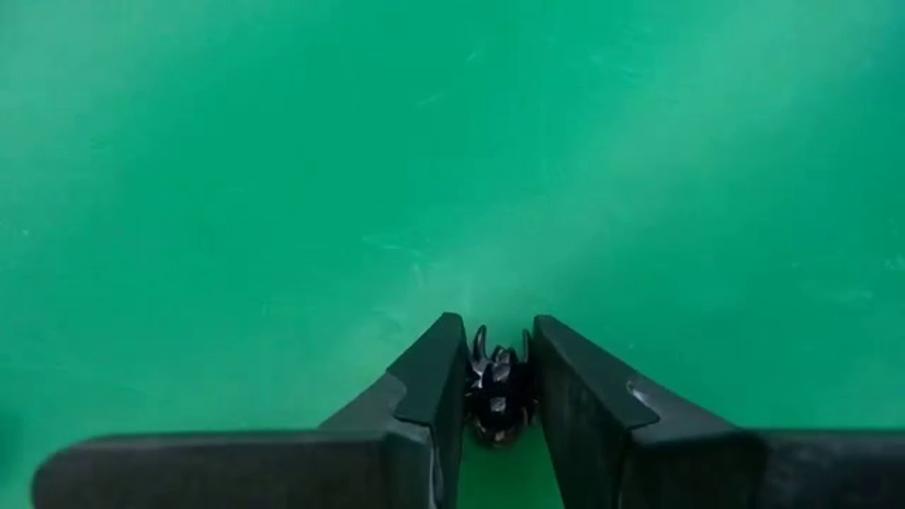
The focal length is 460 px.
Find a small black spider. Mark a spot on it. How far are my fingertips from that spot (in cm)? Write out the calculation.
Where the fingertips would meet: pixel (499, 338), depth ≈ 11.0 cm
Small black spider: pixel (501, 400), depth ≈ 10.1 cm
Ahead = object depth − fingertip depth = 10.1 − 11.0 = -0.9 cm
Right of the fingertips ≈ 0.0 cm
Down from the fingertips ≈ 1.2 cm
Total distance = √(ahead² + right² + down²) = √((-0.9)² + 0.0² + 1.2²) = 1.5 cm
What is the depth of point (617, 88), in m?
0.10
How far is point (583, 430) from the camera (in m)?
0.08
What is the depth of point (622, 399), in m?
0.07
